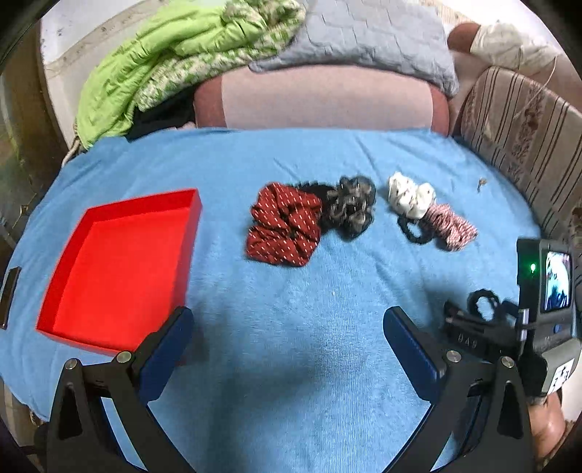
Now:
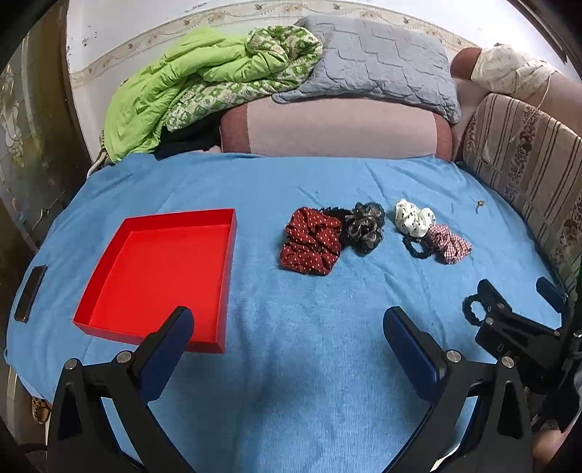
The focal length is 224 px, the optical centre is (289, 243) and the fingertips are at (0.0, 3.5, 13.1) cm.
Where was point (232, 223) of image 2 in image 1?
[193, 206]
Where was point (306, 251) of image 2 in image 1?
[276, 237]
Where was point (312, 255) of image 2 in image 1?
[283, 242]
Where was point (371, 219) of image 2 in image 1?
[359, 197]
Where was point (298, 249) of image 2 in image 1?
[266, 236]
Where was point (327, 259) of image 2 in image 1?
[304, 247]
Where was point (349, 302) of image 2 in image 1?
[331, 301]
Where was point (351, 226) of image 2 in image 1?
[334, 206]
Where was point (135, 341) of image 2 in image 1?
[96, 347]
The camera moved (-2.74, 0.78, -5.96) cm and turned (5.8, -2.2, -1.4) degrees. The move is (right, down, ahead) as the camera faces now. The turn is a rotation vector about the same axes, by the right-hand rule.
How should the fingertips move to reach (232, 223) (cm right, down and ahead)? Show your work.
Match in image 1: (193, 206)
Lens distortion: too large to triangulate
Depth ≈ 35.0 cm
Right of the camera ≈ -9.1 cm
Down from the camera ≈ -3.2 cm
From the fingertips = (right, down, depth) - fingertips = (-9.1, -3.2, 35.0) - (0.0, 3.5, 13.1) = (-9.1, -6.7, 21.9) cm
Is that point where the fingertips would close? no
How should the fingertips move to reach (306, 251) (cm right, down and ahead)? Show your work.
Match in image 1: (276, 237)
Lens distortion: small
With the camera's turn undone = (276, 237) rotated by (-5.8, 2.2, 1.4) degrees = (284, 259)
Disparity in x = 284 - 306 = -22 px
Pixels from centre = 284 - 289 = -5 px
Depth = (focal length · move right - pixels from centre · move ahead) / disparity = (224 · (-2.74) - (-5) · (-5.96)) / (-22) = (-613.76 - 29.8) / (-22) = -643.56 / (-22) = 29.3 cm
Right of the camera = (x - centre x) · depth / focal length = (306 - 289) · 29.3 / 224 = 2.2 cm
Down from the camera = (y - centre y) · depth / focal length = (251 - 243) · 29.3 / 224 = 1.0 cm
From the fingertips = (right, down, depth) - fingertips = (2.2, 1.0, 29.3) - (0.0, 3.5, 13.1) = (2.2, -2.5, 16.2) cm
Is that point where the fingertips would close? no
